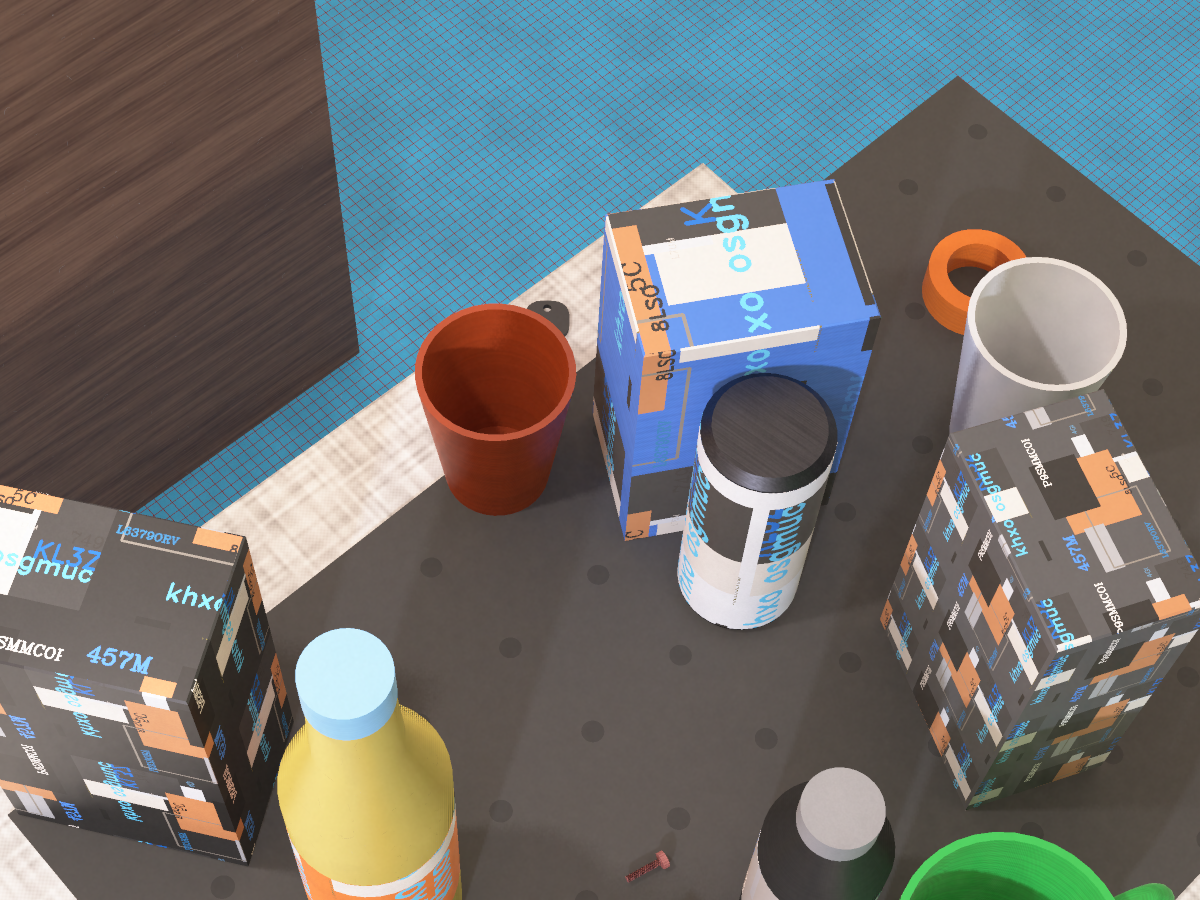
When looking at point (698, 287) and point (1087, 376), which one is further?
point (1087, 376)

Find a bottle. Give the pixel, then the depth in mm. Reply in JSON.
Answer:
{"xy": [823, 842], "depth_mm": 697}

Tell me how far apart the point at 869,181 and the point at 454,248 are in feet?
2.490

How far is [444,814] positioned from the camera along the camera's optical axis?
68.6 centimetres

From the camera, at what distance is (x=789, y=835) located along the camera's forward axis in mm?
720

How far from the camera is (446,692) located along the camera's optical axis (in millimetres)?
855

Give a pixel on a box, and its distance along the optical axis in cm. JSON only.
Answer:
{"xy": [1039, 597], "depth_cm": 70.5}

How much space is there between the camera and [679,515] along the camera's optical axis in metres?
0.882

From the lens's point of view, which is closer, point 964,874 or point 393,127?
point 964,874

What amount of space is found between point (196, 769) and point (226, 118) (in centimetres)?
68.0

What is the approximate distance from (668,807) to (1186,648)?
0.240 meters

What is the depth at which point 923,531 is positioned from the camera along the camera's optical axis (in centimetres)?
79.3

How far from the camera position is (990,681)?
0.766 m

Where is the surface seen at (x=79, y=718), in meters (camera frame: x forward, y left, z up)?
(0.700, 0.181, -0.093)

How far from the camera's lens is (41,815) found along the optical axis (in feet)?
2.675

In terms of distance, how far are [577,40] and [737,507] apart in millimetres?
1125

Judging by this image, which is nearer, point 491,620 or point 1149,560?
point 1149,560

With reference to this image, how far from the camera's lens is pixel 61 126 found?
1.198 m

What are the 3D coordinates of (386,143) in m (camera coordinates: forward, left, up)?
(1.762, 0.187, 0.268)
